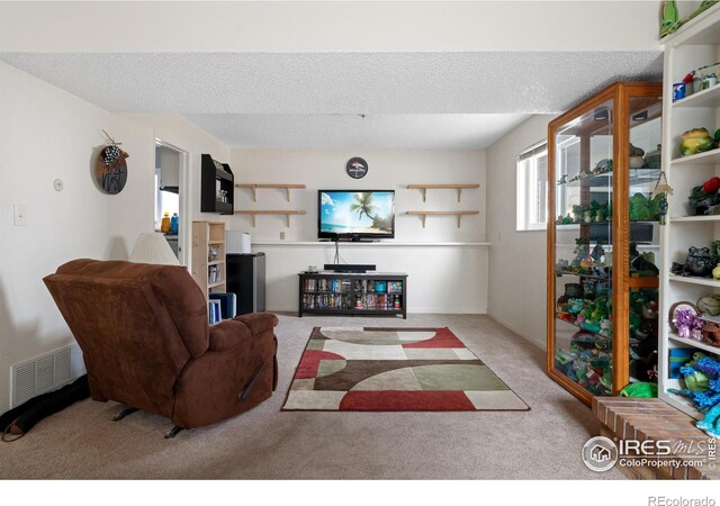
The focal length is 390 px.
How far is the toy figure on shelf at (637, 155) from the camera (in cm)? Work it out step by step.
Endpoints: (631, 142), (631, 169)
Actual size ≈ 15.6 cm
Size in pixels = 169 - 142 = 27 px
Distance = focal length · actual size / size in pixels = 390 · 15.6 / 27 = 225.3 cm
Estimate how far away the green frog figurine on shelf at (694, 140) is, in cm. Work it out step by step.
Endpoints: (679, 143), (713, 143)
Actual size ≈ 17.4 cm
Size in pixels = 713 - 679 = 34 px
Distance = focal length · actual size / size in pixels = 390 · 17.4 / 34 = 199.6 cm
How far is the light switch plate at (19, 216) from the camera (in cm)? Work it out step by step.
Endpoints: (19, 204), (19, 226)
Actual size ≈ 13.5 cm
Size in pixels = 226 - 204 = 22 px
Distance = focal length · actual size / size in pixels = 390 · 13.5 / 22 = 239.3 cm
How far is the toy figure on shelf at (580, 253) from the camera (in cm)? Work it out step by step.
Endpoints: (583, 237), (578, 269)
Actual size ≈ 22.7 cm
Size in pixels = √((583 - 578)² + (269 - 237)²) = 32 px
Distance = focal length · actual size / size in pixels = 390 · 22.7 / 32 = 276.7 cm
